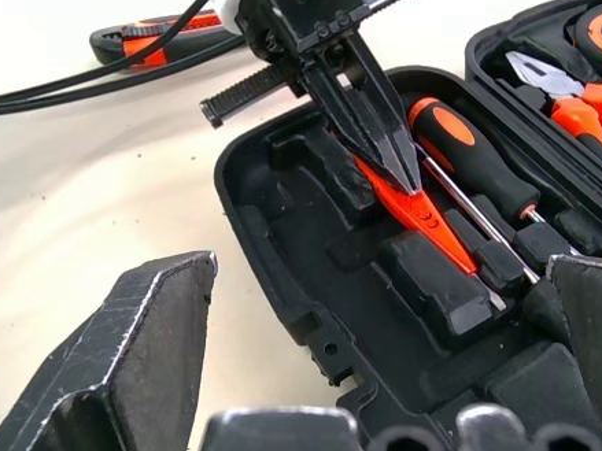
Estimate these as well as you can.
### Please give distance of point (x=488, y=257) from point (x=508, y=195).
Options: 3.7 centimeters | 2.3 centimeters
3.7 centimeters

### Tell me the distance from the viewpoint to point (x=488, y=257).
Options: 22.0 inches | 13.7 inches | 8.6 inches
8.6 inches

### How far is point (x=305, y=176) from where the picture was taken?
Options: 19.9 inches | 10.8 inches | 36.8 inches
10.8 inches

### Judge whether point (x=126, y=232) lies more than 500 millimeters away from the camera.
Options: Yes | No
No

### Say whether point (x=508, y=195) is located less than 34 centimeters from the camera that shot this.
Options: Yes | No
Yes

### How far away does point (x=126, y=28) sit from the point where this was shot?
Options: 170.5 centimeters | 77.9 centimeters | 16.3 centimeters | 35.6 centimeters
35.6 centimeters

